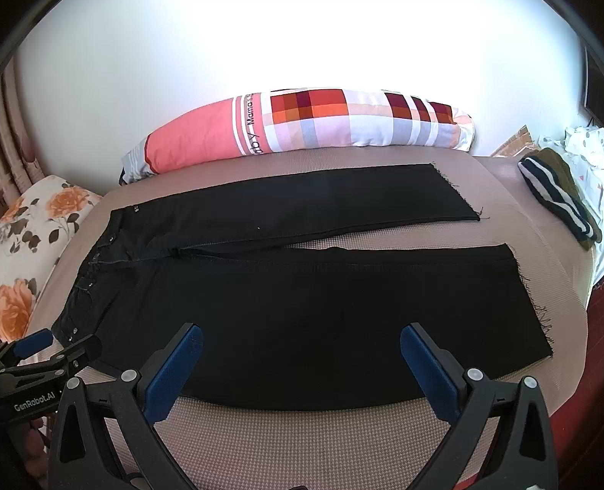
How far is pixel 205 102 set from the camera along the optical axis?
0.522 meters

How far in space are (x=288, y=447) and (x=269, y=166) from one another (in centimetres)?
50.2

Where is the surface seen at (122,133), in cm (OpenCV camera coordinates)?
(-59.5, -38.2, 55.0)

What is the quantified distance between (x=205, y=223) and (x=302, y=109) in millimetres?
328

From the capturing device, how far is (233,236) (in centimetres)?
33.2

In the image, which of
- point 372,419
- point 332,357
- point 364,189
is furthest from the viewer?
point 364,189

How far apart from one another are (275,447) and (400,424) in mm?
114

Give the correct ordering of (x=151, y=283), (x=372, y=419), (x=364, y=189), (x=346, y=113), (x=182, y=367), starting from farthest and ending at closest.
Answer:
1. (x=346, y=113)
2. (x=364, y=189)
3. (x=151, y=283)
4. (x=372, y=419)
5. (x=182, y=367)

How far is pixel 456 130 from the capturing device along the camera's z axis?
47.7 centimetres

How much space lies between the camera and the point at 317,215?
0.357 meters

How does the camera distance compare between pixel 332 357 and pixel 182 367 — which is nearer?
pixel 182 367

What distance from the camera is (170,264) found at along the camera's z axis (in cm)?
31.2

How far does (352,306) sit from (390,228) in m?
0.144

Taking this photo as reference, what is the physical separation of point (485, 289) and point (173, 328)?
15.61 inches

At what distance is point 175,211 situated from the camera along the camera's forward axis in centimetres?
40.9

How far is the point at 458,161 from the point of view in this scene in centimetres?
47.9

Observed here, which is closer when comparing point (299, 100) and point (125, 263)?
point (125, 263)

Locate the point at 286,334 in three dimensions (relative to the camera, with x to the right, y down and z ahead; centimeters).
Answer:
(-1.6, 9.2, 23.1)

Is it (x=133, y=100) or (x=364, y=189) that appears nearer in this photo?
(x=364, y=189)

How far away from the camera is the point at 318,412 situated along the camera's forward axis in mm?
173

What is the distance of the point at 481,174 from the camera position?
1.427 feet

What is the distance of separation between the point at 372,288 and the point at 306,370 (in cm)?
11.9

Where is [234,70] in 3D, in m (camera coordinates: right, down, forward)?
(-0.172, -0.455, 0.468)
